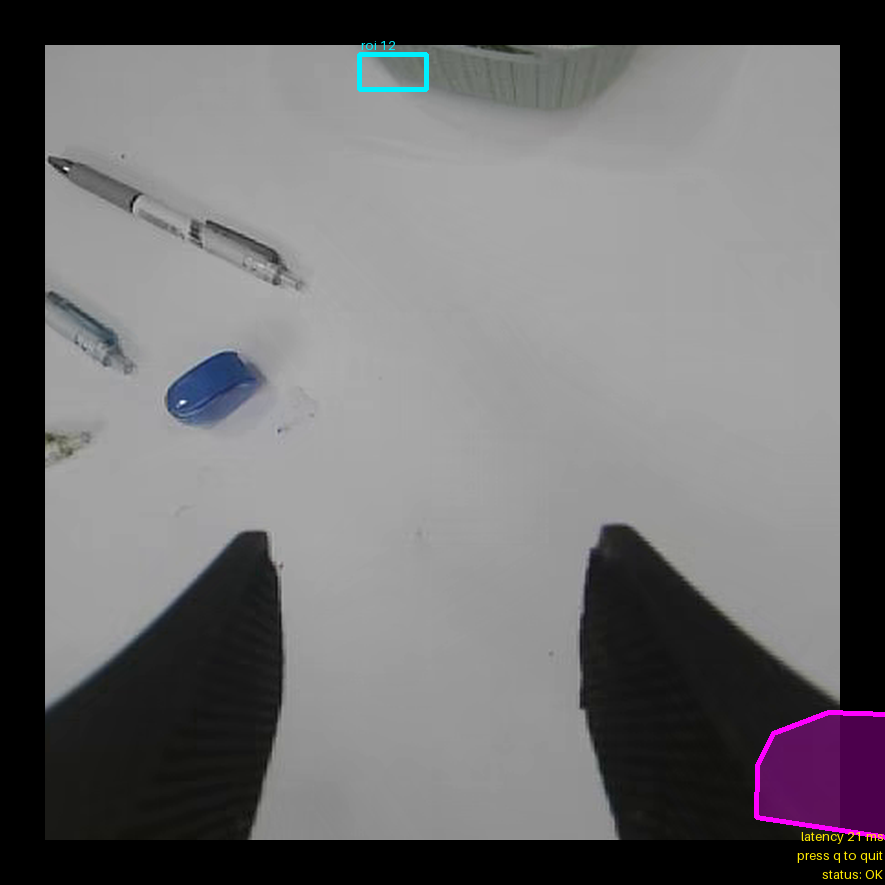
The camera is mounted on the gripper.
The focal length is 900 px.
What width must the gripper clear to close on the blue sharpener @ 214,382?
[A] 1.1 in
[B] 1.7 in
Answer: B
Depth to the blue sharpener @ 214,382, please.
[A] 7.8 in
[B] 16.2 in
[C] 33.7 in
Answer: B
